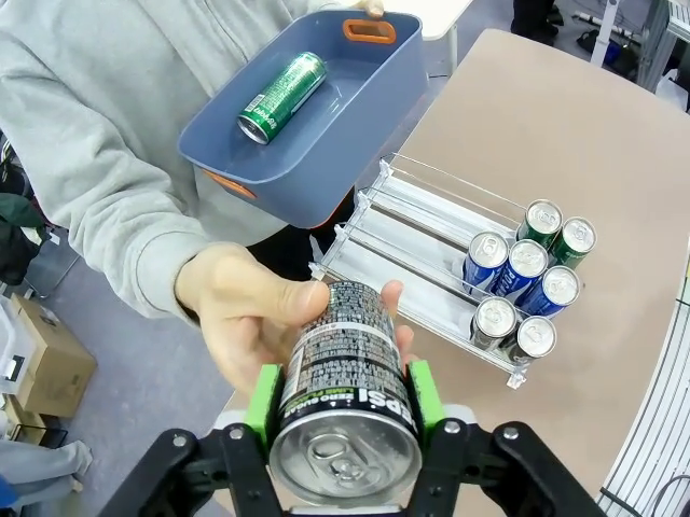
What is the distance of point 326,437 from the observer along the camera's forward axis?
0.107m

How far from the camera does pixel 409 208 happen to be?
66.6cm

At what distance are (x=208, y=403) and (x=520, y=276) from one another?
4.730 feet

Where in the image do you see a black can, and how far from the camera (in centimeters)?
(346, 340), 14.0 centimeters

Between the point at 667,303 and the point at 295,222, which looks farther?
the point at 667,303

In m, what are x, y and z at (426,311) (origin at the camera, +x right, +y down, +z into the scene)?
(0.124, 0.078, 0.592)

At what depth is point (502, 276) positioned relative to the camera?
501 mm

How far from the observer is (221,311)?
0.788 feet

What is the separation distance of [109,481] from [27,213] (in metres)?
1.413

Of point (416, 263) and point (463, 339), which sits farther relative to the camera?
point (416, 263)

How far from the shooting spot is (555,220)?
0.465 metres

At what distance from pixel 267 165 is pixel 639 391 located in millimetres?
658

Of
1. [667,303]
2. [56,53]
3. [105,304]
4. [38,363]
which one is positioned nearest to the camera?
[56,53]

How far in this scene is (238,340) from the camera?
0.239 m

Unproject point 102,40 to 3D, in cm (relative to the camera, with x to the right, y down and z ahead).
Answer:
(-26.7, -24.3, 31.5)

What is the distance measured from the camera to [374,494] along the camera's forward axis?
0.383ft

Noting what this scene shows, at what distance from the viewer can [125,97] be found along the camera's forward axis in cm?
37.2

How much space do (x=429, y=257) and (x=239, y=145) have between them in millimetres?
343
